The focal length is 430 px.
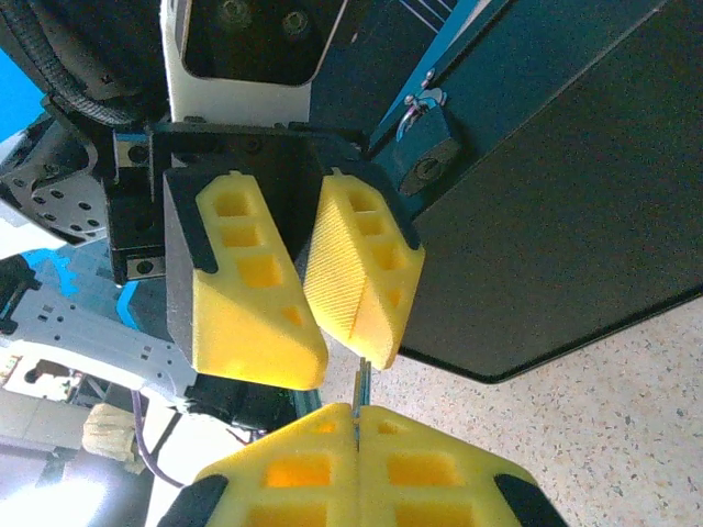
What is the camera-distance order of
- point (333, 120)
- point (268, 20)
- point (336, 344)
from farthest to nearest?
point (333, 120) → point (336, 344) → point (268, 20)

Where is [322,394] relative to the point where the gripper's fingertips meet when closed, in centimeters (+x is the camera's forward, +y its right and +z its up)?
(44.5, -4.0, -12.4)

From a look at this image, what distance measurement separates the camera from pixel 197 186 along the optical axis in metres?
0.119

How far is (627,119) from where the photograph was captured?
0.147 metres

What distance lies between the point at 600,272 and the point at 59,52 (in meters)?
0.262

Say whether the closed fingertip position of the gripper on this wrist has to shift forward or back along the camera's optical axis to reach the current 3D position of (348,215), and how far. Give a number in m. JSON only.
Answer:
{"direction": "forward", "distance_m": 0.043}

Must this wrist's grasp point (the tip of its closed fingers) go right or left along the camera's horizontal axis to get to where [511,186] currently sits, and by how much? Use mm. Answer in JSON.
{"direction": "right", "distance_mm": 62}

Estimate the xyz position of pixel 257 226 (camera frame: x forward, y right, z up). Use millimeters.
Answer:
(118, -26, 11)

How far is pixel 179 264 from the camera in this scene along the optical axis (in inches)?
4.47

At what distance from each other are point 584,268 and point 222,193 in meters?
0.182

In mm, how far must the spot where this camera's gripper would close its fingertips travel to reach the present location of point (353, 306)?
46

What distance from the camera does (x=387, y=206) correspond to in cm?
14.4

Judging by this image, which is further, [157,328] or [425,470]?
[157,328]

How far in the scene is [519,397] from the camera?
1.010ft

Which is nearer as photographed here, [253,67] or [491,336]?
[253,67]

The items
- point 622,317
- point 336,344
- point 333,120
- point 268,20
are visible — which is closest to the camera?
point 268,20

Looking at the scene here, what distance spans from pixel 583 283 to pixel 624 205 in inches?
2.27

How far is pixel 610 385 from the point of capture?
25.9 centimetres

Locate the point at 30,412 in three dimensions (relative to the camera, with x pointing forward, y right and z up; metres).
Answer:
(4.178, -3.172, -1.419)

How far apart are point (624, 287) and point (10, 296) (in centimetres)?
50.2

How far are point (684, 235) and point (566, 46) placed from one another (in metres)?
0.115

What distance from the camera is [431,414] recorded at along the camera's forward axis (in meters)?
0.371

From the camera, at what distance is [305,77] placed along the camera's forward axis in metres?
0.143

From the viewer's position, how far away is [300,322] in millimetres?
106

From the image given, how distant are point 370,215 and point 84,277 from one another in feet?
2.479

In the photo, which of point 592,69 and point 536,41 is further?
point 536,41

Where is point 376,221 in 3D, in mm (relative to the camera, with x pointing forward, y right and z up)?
(140, 7, 15)
